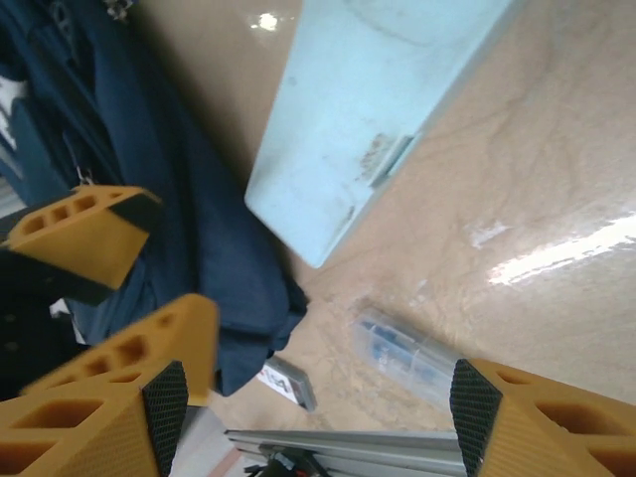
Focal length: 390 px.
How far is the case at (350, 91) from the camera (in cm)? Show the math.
True span ≈ 6.3 cm
Opposite edges: (291, 50), (419, 138)
Span in the image = √((419 - 291)² + (138 - 50)²) = 155 px
Distance from the camera = focal length × true span / span in the image = 390 × 6.3 / 155 = 15.9 cm
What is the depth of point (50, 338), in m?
0.181
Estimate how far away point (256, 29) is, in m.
0.194
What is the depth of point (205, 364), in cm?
14.5
